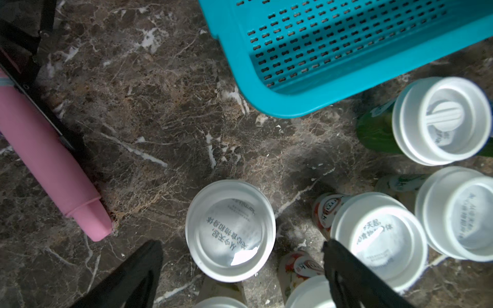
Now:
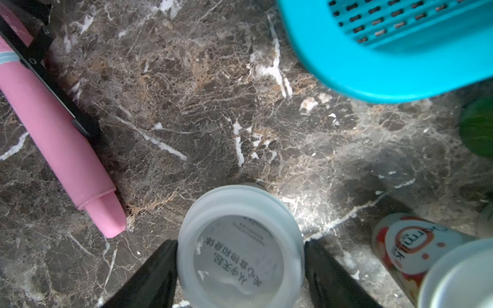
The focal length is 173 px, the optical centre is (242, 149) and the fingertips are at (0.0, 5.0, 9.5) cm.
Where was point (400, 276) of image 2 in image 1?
[325, 231]
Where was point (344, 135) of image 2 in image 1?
[287, 140]
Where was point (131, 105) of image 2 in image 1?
[116, 123]
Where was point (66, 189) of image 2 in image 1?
[51, 200]
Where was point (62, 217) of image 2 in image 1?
[39, 232]
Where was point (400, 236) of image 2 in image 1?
[325, 206]
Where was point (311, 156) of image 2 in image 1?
[265, 157]
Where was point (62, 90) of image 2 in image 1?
[50, 111]
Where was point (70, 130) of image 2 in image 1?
[57, 146]
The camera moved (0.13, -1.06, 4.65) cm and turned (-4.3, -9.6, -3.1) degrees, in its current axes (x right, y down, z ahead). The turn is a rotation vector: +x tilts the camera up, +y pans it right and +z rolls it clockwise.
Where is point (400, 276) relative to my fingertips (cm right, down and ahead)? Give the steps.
Same point in image 1: (325, 231)
Lens distortion: small
Without the rotation = (325, 231) rotated by (4.3, 9.6, 3.1) degrees = (356, 228)
Shift in y = 228 - 276 = -48 px
Pixels from centre = 228 - 149 = 79 px
Depth = (focal length * move down - pixels from centre * move ahead) / shift = (173 * (-1.06) - 79 * 4.65) / (-48) = (-183.38 - 367.35) / (-48) = -550.73 / (-48) = 11.5 cm
Right of the camera: about 10.6 cm
Down from the camera: about 7.9 cm
From the fingertips = (right, down, depth) - fingertips = (10.6, 7.9, 11.5) - (0.0, 5.0, 9.5) = (10.6, 2.9, 2.0) cm
Between the fingers? no
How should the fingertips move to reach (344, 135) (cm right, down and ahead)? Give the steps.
Same point in image 1: (287, 140)
Lens distortion: small
Without the rotation = (287, 140) rotated by (4.3, 9.6, 3.1) degrees = (321, 129)
Shift in x = 321 - 344 = -23 px
Pixels from centre = 321 - 242 = 79 px
Depth = (focal length * move right - pixels from centre * move ahead) / shift = (173 * 0.13 - 79 * 4.65) / (-23) = (22.49 - 367.35) / (-23) = -344.86 / (-23) = 15.0 cm
Right of the camera = (x - centre x) * depth / focal length = (344 - 242) * 15.0 / 173 = 8.8 cm
Down from the camera = (y - centre y) * depth / focal length = (135 - 149) * 15.0 / 173 = -1.2 cm
From the fingertips = (right, down, depth) - fingertips = (8.8, -1.2, 15.0) - (0.0, 5.0, 9.5) = (8.8, -6.2, 5.5) cm
Between the fingers? no
